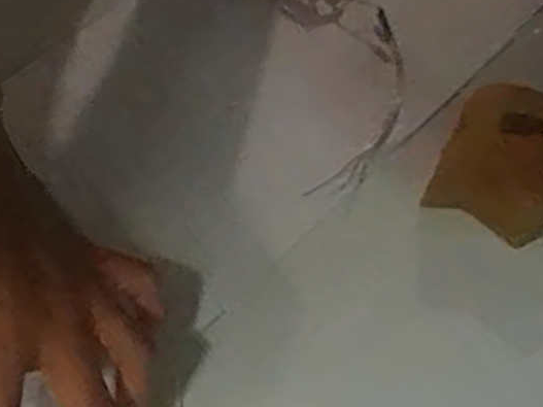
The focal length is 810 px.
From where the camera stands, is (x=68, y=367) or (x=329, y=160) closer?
(x=68, y=367)

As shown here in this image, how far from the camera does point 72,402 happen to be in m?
0.325

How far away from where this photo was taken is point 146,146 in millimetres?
465

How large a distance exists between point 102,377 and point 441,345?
7.16 inches

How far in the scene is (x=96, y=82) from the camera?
484mm

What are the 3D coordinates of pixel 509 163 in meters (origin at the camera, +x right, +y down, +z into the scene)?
(0.128, -0.021, 0.456)

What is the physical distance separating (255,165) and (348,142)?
55 mm

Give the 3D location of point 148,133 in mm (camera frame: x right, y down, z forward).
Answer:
(-73, -41, 473)

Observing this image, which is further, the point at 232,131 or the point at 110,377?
the point at 232,131

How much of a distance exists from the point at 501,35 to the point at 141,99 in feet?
0.817

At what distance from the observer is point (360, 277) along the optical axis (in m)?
0.438

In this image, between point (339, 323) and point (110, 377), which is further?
point (339, 323)

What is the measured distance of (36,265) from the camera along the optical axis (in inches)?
12.71

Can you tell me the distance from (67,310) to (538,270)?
255mm

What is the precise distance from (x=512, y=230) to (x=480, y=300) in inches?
1.78

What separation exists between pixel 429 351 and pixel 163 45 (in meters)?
0.248

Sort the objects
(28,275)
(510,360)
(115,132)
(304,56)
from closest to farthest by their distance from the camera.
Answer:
(28,275), (510,360), (115,132), (304,56)

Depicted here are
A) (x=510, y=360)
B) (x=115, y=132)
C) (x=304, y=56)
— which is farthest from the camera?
(x=304, y=56)

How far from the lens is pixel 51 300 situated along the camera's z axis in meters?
0.323

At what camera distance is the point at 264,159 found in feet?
1.545

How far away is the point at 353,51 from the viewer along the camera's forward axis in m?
0.519

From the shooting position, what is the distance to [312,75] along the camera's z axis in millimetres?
509

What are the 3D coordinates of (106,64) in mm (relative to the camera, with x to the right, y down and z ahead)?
(-102, -86, 496)
